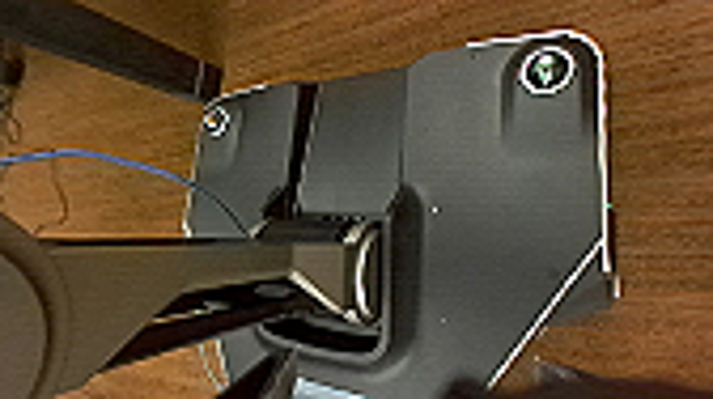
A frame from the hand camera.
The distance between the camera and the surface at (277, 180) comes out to 0.609 m.
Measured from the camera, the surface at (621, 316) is 0.542 m away.
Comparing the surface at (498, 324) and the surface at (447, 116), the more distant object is the surface at (447, 116).
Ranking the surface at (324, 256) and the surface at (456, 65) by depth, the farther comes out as the surface at (456, 65).
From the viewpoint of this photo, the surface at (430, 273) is 0.460 m away.
